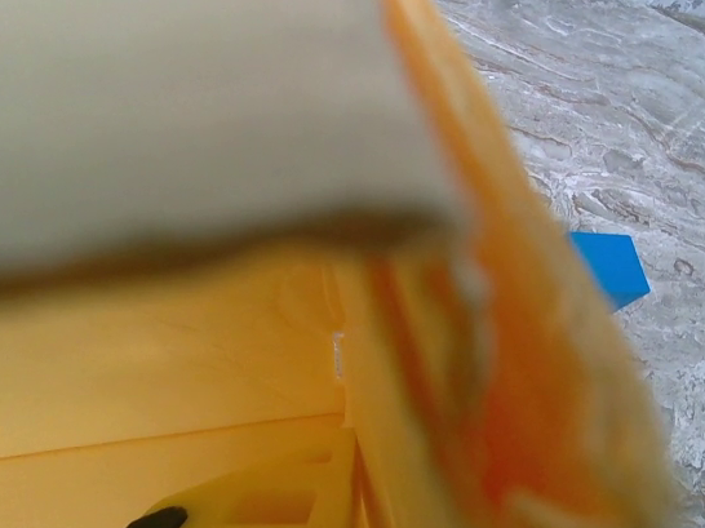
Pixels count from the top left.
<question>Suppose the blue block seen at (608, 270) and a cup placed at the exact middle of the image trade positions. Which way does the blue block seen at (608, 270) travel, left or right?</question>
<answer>Left.</answer>
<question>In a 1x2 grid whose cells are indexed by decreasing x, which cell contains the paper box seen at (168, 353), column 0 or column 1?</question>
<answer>Column 1.</answer>
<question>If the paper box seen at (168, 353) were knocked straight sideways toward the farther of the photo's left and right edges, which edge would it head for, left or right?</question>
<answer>Right.</answer>
